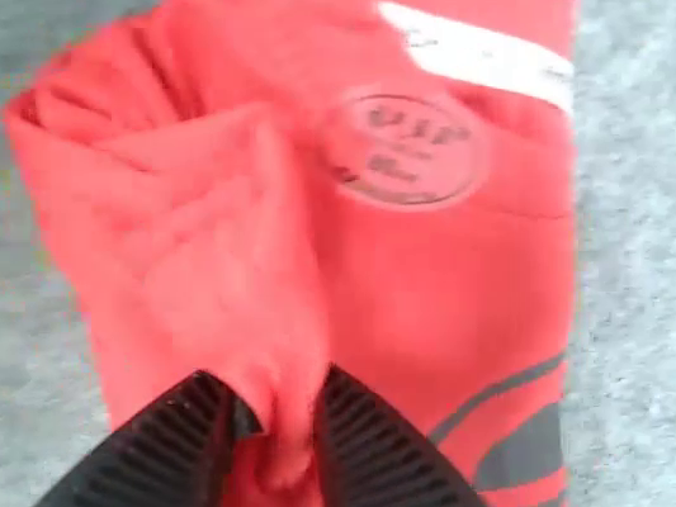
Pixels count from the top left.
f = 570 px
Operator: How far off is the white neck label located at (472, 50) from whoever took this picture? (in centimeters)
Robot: 13.3 cm.
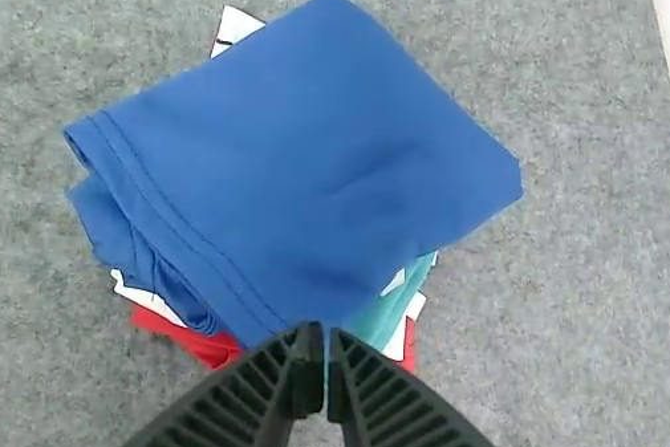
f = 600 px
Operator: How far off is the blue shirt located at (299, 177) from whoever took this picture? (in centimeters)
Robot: 26.8 cm.
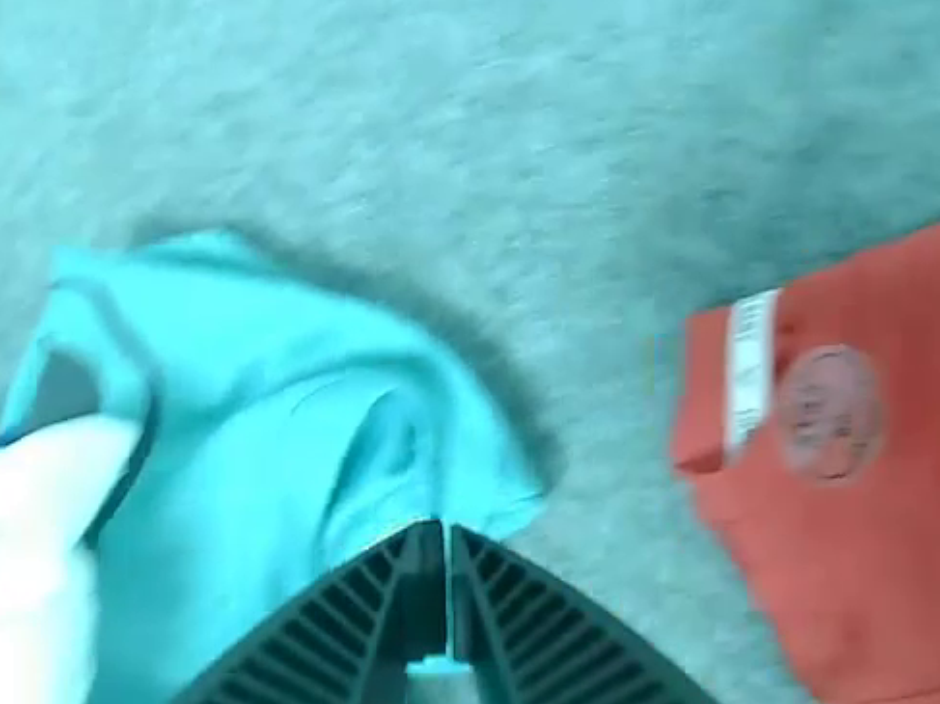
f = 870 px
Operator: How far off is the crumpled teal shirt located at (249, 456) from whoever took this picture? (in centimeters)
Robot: 23.9 cm.
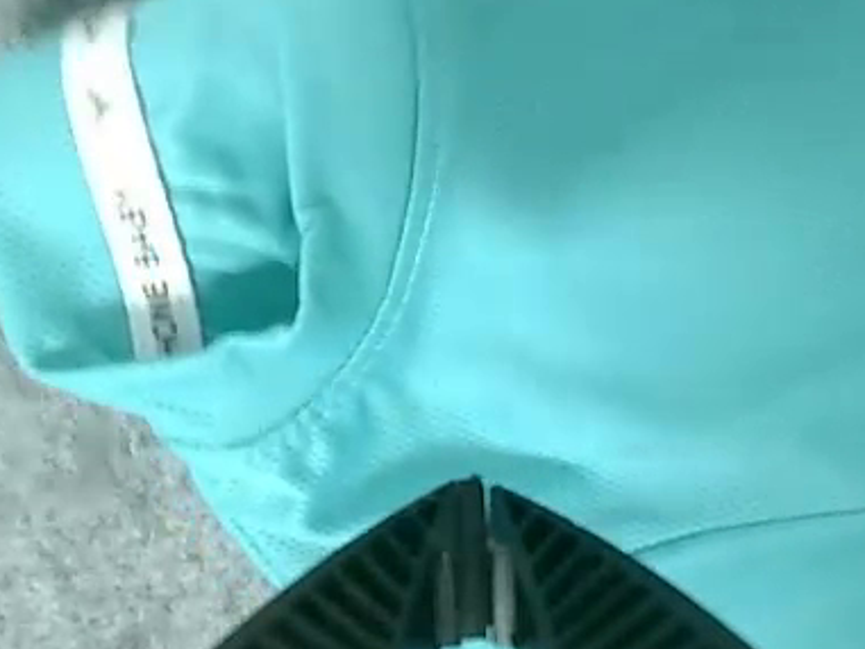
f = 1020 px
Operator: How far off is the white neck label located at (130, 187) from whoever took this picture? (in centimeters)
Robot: 15.5 cm.
